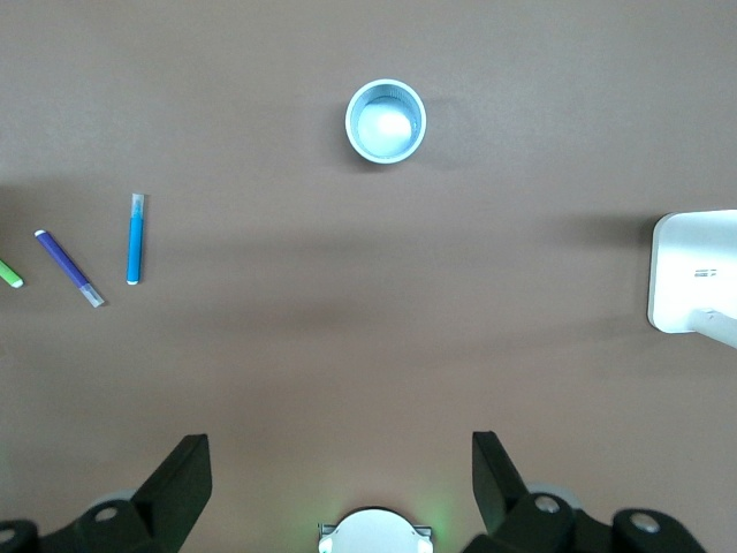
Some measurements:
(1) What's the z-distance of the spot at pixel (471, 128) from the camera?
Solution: ~58.3cm.
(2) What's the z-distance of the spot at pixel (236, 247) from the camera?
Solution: ~63.3cm.
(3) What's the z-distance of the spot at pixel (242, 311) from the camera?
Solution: ~65.6cm.
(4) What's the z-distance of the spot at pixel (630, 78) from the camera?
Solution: ~56.1cm.
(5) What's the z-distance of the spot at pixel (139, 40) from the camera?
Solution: ~57.2cm.
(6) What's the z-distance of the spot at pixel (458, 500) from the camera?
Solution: ~72.0cm.
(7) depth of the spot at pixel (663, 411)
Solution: ~66.8cm.
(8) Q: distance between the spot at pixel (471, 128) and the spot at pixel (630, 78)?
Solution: ~20.7cm.
